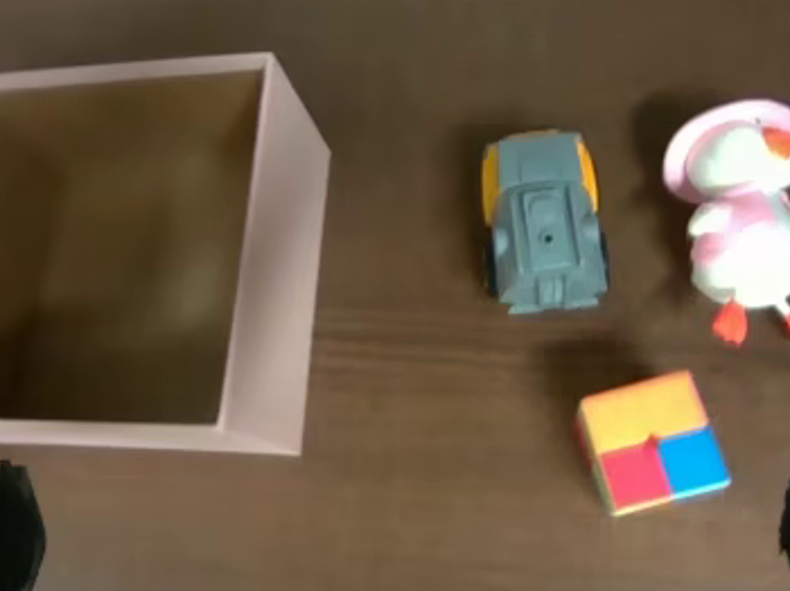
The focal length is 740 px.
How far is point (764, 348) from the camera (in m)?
0.368
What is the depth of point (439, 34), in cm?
48.0
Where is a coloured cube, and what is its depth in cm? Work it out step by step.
Position in the image: (653, 445)
Edge pixels: (592, 460), (709, 427)
Span in pixels = √((709 − 592)² + (460 − 427)²) = 122 px
True span ≈ 5.2 cm
Distance = focal length × true span / span in pixels = 740 × 5.2 / 122 = 31.5 cm
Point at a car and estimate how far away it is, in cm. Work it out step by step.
Position in the image: (547, 256)
Edge pixels: (535, 131), (550, 307)
Span in pixels = √((550 − 535)² + (307 − 131)²) = 177 px
True span ≈ 8.6 cm
Distance = focal length × true span / span in pixels = 740 × 8.6 / 177 = 36.0 cm
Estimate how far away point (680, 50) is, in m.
0.441
